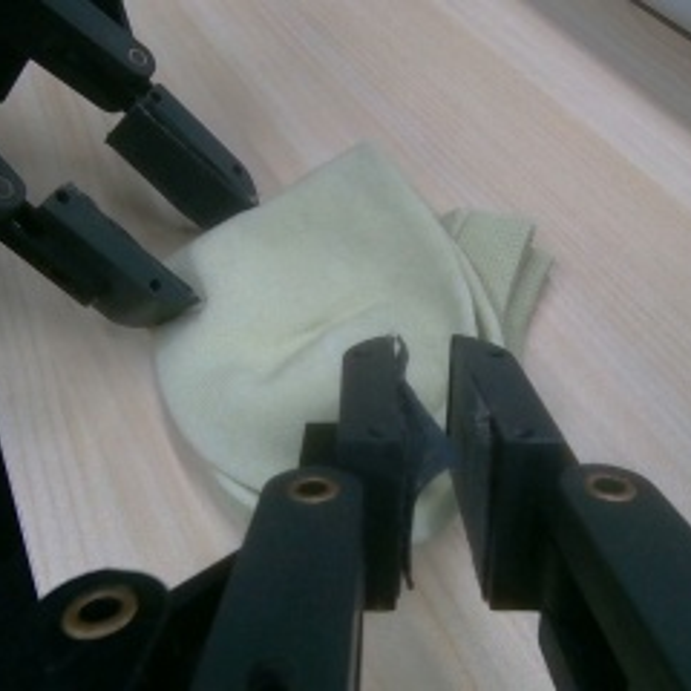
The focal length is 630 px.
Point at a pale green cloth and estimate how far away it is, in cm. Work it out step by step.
Location: (338, 266)
Endpoints: (173, 413), (514, 216)
Apparent size = √((514 − 173)² + (413 − 216)²) = 394 px
Actual size ≈ 10.3 cm
Depth = focal length × actual size / apparent size = 630 × 10.3 / 394 = 16.5 cm
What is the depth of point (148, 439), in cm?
15.5
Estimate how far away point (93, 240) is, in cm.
14.0
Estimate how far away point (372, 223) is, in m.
0.160
